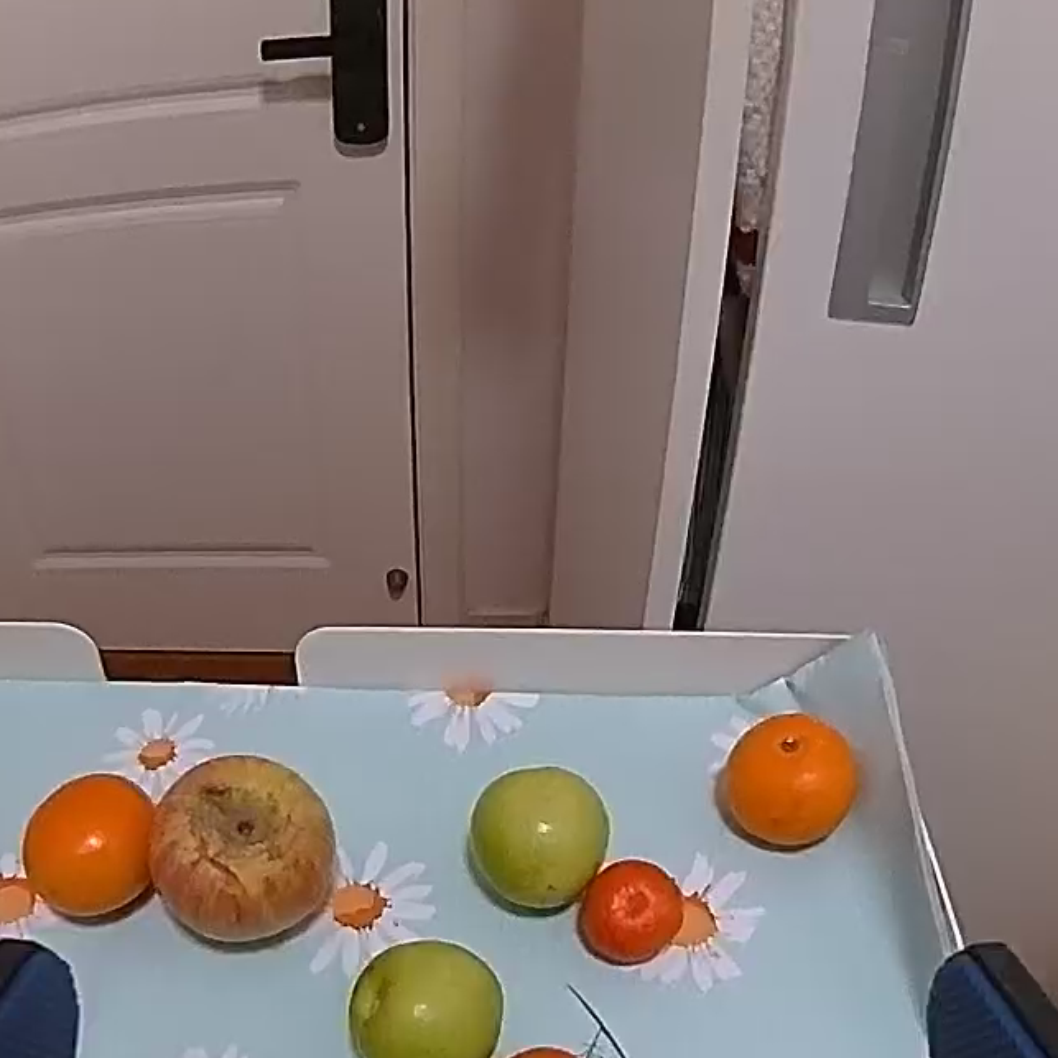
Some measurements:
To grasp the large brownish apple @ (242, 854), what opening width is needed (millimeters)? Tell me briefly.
Around 68 mm, I'd say.
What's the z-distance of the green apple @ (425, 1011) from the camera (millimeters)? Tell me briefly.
About 314 mm.
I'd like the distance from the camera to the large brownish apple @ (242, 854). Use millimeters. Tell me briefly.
349 mm, roughly.
